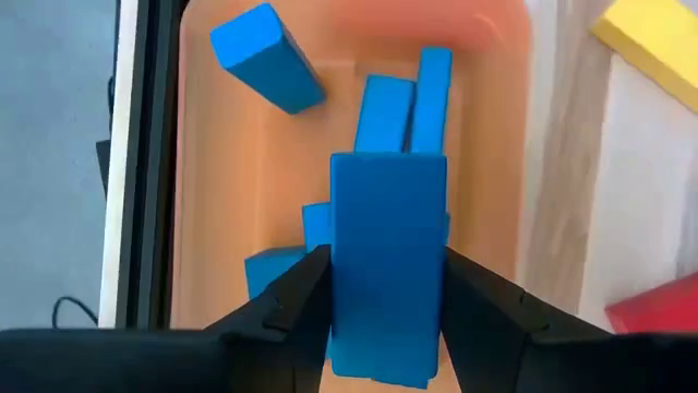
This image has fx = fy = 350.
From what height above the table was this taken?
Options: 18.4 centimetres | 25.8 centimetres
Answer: 18.4 centimetres
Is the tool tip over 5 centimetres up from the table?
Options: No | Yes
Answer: Yes
